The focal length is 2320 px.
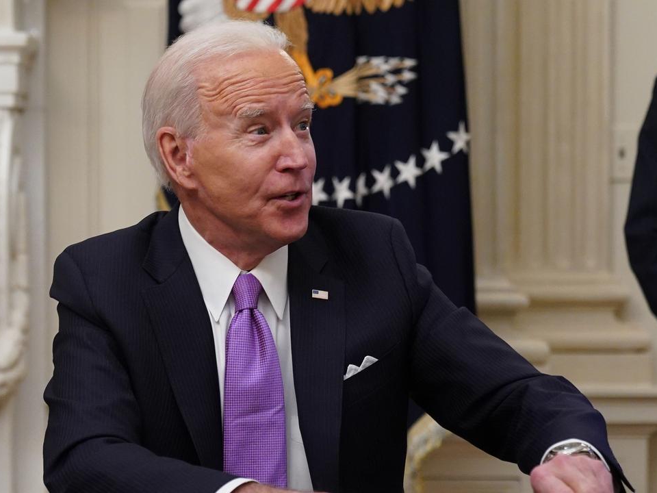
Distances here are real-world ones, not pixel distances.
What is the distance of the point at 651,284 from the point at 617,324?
2.08 m

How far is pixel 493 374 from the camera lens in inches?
145

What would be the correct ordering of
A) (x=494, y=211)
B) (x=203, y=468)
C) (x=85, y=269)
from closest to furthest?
(x=203, y=468), (x=85, y=269), (x=494, y=211)

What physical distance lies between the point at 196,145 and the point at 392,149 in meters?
3.44

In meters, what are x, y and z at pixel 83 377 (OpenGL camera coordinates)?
(-0.36, -0.19, -3.45)

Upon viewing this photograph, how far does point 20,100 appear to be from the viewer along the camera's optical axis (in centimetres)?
672

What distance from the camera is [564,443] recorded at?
3269 millimetres

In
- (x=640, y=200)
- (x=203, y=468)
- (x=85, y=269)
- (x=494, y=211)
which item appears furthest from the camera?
(x=494, y=211)

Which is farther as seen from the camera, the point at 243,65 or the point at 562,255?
the point at 562,255

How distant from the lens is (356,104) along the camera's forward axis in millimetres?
6992

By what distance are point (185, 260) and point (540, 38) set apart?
4464 mm

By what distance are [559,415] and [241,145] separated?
2.09ft

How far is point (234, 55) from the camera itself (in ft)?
11.6

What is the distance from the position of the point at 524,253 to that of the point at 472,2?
3.05ft

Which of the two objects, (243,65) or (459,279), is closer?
(243,65)

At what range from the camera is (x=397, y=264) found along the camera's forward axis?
12.8 ft

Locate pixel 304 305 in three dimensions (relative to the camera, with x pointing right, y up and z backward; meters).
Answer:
(-0.04, -0.09, -3.71)

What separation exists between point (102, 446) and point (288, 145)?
58 centimetres

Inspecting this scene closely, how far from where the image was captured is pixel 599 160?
8059 millimetres

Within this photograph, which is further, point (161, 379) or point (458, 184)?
point (458, 184)

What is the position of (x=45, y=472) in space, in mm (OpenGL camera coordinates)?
(-417, -333, -3425)

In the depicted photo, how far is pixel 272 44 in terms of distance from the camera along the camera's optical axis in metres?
3.63

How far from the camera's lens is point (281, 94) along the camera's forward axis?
3534 millimetres
